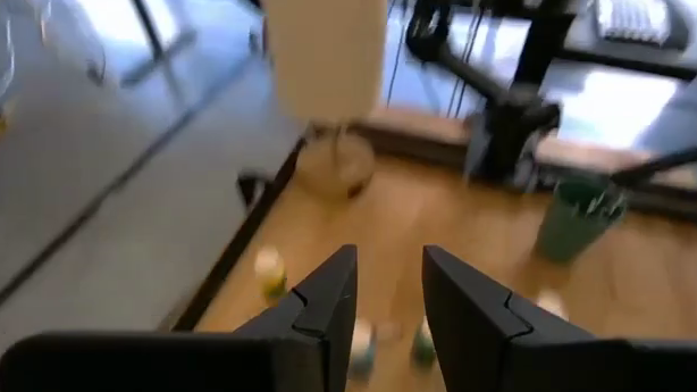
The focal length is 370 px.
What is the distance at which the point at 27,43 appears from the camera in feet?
9.57

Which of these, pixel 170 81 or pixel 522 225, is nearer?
pixel 522 225

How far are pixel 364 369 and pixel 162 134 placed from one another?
2111 millimetres

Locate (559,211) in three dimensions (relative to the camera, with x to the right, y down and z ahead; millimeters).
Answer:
(282, 21, 485)

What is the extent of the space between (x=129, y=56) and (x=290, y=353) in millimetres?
3309

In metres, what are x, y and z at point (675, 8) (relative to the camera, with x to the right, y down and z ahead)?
(0.851, -0.487, 0.935)

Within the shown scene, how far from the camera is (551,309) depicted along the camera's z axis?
0.39 m

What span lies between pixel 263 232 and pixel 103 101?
7.776ft

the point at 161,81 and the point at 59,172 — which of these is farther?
the point at 161,81

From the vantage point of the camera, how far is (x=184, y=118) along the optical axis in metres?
2.24

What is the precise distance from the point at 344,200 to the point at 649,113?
2.47 m

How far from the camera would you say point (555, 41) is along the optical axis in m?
0.86

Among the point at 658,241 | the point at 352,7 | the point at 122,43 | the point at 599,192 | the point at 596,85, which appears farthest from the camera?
the point at 122,43

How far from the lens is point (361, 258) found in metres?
0.56

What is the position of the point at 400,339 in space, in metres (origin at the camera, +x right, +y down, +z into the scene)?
(0.068, 0.187, 0.479)

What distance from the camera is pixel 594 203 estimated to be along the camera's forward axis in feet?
1.66

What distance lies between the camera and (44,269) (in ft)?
5.07

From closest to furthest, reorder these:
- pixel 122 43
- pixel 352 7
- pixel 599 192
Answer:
pixel 352 7
pixel 599 192
pixel 122 43

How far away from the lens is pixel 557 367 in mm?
45

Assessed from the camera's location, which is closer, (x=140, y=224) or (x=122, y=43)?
(x=140, y=224)

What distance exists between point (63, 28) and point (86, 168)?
189.4cm

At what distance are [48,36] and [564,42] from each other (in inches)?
146.22

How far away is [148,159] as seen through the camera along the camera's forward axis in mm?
1995
